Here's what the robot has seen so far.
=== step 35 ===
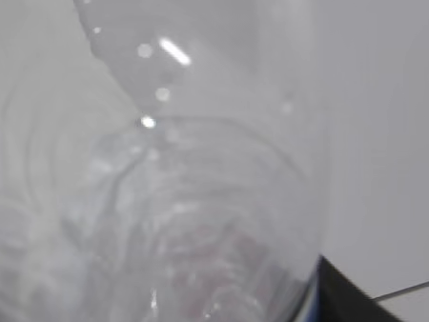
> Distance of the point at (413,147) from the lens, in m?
0.337 m.
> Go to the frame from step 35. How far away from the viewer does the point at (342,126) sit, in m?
0.354 m.
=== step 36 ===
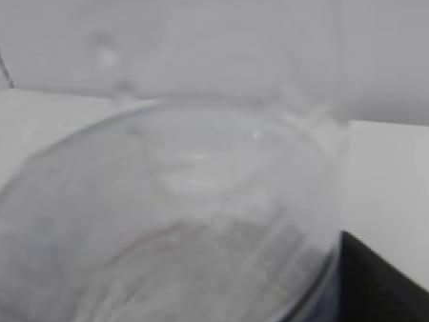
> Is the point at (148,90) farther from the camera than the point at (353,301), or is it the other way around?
The point at (148,90).
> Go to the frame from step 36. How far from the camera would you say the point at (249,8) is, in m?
0.320 m.
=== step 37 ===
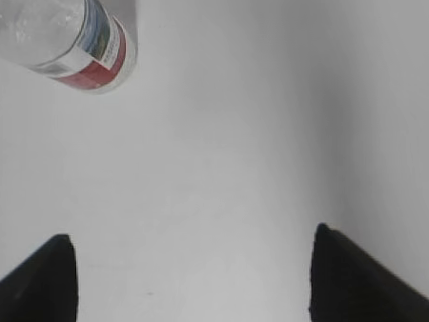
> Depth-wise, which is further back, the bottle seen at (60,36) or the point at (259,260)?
The point at (259,260).
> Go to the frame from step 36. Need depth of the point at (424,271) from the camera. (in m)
0.208 m.
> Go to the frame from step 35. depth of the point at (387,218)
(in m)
0.343 m.
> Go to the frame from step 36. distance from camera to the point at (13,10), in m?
0.406 m.
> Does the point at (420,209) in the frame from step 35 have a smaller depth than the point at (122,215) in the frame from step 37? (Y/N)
Y.
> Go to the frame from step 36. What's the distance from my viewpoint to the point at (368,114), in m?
0.333 m.
